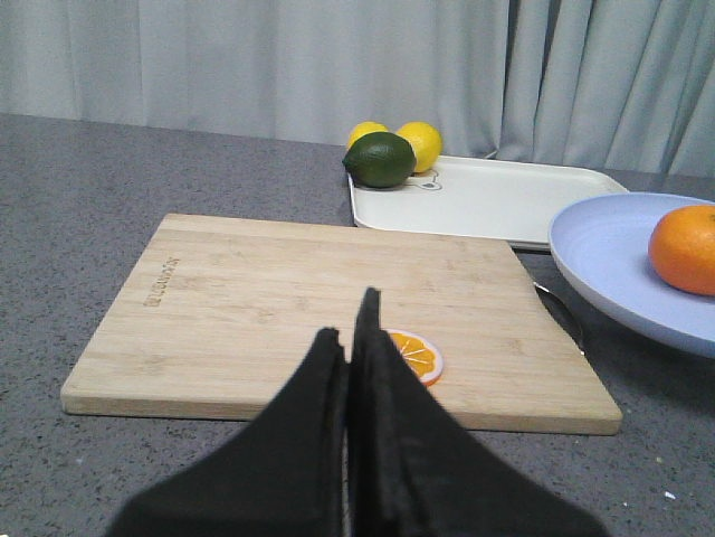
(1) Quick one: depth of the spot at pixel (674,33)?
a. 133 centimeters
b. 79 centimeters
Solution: b. 79 centimeters
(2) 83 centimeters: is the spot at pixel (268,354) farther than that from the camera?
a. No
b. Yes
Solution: a. No
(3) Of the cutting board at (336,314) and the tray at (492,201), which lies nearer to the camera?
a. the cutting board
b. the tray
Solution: a. the cutting board
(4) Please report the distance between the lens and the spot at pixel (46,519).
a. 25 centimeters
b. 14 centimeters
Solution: a. 25 centimeters
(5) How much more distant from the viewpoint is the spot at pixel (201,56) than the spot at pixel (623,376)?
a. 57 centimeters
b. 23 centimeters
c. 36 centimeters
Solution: c. 36 centimeters
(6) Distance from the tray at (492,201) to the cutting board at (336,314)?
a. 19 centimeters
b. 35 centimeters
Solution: b. 35 centimeters
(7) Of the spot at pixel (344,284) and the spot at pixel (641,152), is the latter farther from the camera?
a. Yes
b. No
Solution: a. Yes
